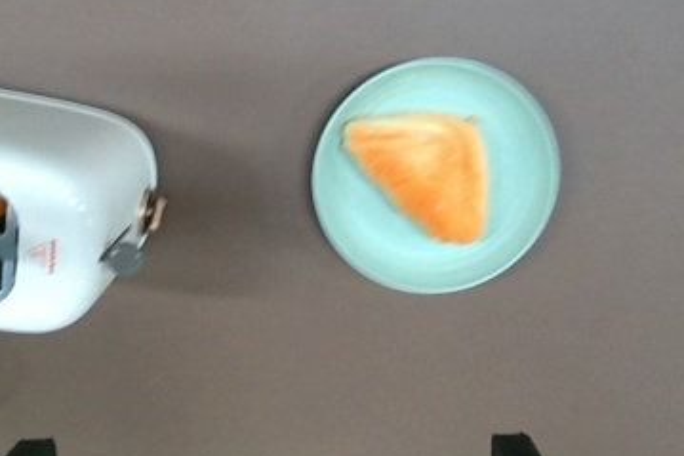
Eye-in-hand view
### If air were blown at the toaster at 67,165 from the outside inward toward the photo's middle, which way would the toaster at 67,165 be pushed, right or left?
right

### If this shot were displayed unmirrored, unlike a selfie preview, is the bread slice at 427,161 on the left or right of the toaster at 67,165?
right

